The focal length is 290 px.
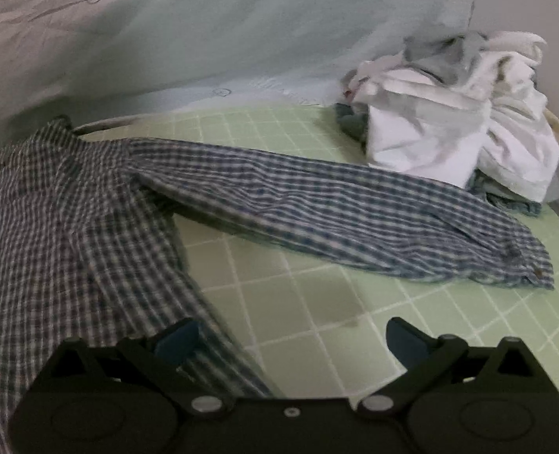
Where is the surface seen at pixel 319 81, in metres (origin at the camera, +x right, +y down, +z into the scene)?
(0.073, -0.281, 0.507)

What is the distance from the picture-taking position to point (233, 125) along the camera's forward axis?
0.391m

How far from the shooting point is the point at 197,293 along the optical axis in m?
0.173

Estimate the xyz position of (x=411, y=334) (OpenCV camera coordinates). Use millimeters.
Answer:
(50, 40, 97)

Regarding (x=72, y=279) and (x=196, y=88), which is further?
(x=196, y=88)

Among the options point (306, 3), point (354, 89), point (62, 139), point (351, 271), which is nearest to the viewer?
point (351, 271)

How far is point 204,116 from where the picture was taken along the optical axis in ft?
1.360

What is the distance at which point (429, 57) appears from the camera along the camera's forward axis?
295 millimetres

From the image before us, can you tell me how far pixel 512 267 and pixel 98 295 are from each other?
334 mm

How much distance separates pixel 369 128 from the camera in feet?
0.957

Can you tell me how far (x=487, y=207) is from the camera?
0.799ft

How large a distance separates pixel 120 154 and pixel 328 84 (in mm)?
402

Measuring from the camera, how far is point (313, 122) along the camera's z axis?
0.421 metres

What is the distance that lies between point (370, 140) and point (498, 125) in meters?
0.173

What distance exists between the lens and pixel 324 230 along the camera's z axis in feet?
0.669

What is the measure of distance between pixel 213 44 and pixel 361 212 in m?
0.357

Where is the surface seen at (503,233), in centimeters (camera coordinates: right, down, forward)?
(22.7, 0.2, 23.1)

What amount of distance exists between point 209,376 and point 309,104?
47.1 centimetres

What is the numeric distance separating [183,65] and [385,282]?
1.411 feet

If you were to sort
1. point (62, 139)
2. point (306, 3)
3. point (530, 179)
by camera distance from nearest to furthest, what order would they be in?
1. point (530, 179)
2. point (62, 139)
3. point (306, 3)

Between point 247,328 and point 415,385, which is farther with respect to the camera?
point 247,328

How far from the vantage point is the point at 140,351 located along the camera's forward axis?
0.074 meters

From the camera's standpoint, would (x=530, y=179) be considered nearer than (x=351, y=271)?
No
